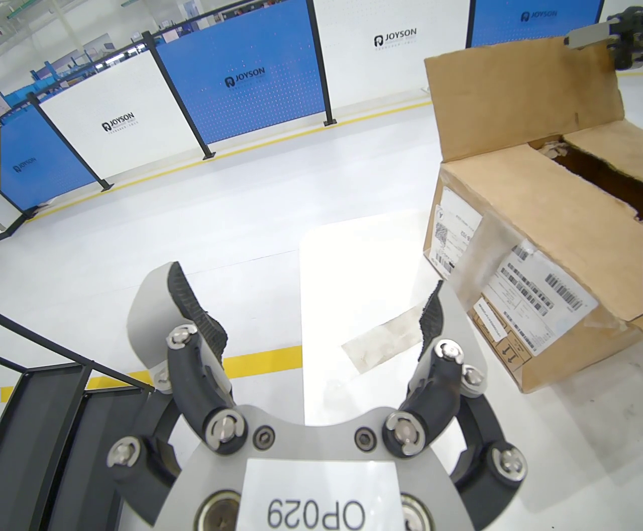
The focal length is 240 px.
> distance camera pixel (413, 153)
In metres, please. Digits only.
1.853
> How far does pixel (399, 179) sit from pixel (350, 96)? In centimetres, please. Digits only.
133.6
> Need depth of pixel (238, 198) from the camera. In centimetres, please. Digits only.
191.1
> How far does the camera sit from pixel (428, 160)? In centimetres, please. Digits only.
174.9
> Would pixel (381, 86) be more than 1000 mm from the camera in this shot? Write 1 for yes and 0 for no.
1
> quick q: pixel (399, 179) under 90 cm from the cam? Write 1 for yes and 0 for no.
0
